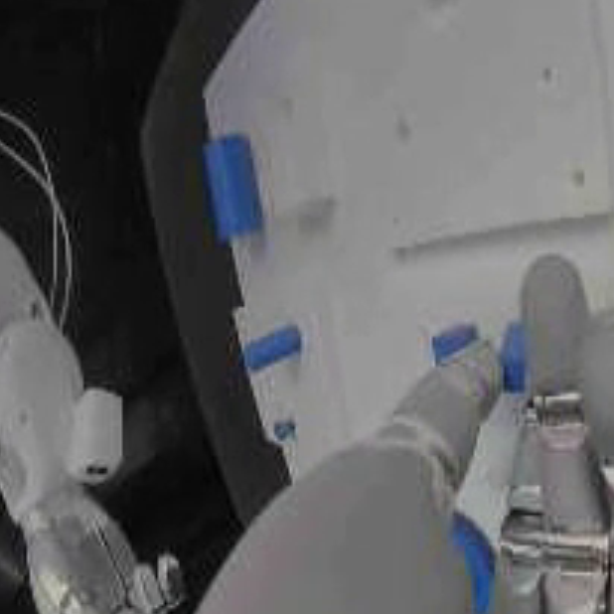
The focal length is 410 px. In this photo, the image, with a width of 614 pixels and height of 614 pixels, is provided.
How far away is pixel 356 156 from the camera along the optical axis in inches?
8.24

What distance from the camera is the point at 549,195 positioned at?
0.119 m

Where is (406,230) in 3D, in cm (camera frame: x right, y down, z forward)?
(4.3, -2.8, 18.0)

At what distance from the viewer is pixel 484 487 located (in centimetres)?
17.1

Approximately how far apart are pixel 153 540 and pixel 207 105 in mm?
887

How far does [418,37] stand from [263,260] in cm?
19.5

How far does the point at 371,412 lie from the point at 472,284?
0.103m

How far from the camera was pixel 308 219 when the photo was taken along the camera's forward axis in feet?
0.862

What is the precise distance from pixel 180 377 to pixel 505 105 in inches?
35.98

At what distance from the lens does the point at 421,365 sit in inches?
7.56

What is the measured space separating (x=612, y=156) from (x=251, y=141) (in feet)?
0.812

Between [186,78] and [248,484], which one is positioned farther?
[248,484]

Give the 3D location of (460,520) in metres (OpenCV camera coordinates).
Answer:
(0.077, 0.088, 0.185)

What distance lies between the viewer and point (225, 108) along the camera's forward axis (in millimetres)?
344

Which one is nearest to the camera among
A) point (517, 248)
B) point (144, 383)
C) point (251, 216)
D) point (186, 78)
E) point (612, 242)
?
point (612, 242)

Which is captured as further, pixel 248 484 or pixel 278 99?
pixel 248 484

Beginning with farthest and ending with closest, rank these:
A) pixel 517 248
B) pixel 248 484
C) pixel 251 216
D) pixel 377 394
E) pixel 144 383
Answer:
pixel 144 383, pixel 248 484, pixel 251 216, pixel 377 394, pixel 517 248

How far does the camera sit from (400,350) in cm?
20.5

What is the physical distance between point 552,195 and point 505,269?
0.033m

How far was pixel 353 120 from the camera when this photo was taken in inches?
8.07

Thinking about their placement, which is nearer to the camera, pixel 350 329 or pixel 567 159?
pixel 567 159

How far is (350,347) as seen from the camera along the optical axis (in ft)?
0.803

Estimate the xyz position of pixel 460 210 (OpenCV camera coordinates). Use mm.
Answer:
(57, -32, 152)
